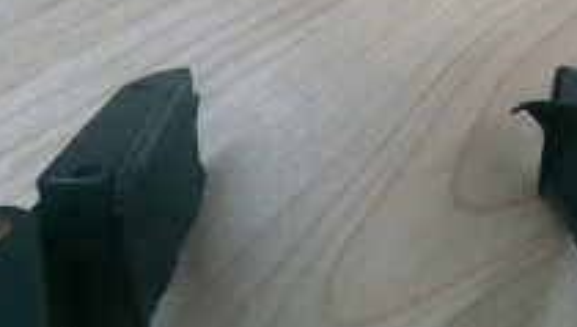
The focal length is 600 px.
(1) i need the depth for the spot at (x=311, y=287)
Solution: The depth is 10.4 cm.
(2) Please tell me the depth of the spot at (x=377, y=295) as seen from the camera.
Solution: I'd estimate 10.3 cm.
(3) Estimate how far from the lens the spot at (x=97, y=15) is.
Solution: Estimated at 12.7 cm.
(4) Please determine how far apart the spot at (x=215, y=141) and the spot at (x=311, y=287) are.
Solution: Close to 3.3 cm.
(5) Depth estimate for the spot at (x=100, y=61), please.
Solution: Its depth is about 12.2 cm.
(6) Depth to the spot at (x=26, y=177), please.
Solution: 11.4 cm, roughly.
